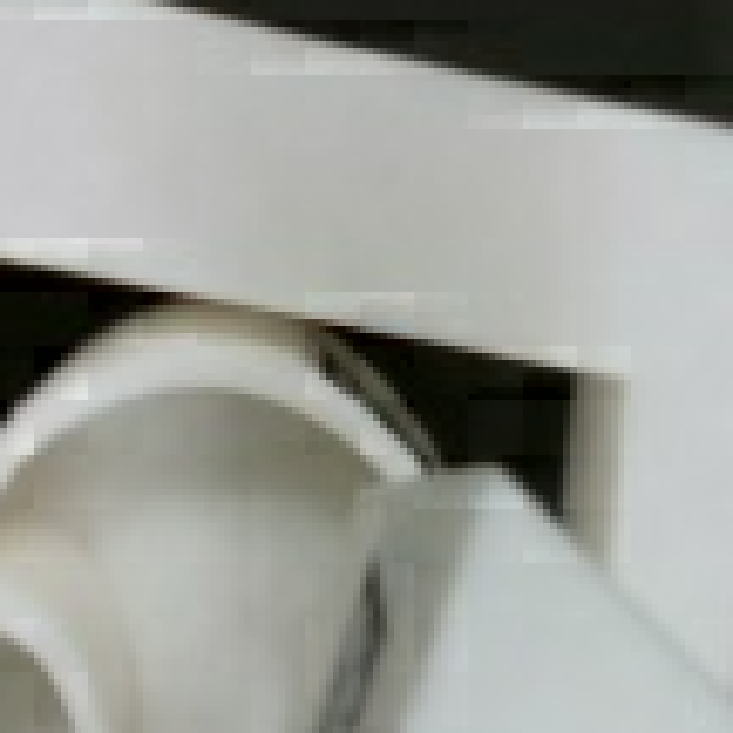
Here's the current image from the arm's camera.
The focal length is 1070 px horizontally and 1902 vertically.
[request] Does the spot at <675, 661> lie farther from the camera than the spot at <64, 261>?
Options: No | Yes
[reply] No
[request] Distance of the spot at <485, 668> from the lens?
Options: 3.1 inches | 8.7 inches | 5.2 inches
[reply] 3.1 inches
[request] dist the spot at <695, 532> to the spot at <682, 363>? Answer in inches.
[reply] 0.5 inches.
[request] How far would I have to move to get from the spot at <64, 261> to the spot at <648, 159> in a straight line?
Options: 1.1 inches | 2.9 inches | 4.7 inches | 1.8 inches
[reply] 2.9 inches
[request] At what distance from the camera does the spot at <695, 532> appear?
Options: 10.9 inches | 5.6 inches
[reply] 5.6 inches
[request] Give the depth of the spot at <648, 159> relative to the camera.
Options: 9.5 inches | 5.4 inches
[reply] 5.4 inches
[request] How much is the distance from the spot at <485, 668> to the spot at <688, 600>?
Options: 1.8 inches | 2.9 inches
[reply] 2.9 inches
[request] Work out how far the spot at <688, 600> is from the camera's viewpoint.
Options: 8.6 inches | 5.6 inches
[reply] 5.6 inches
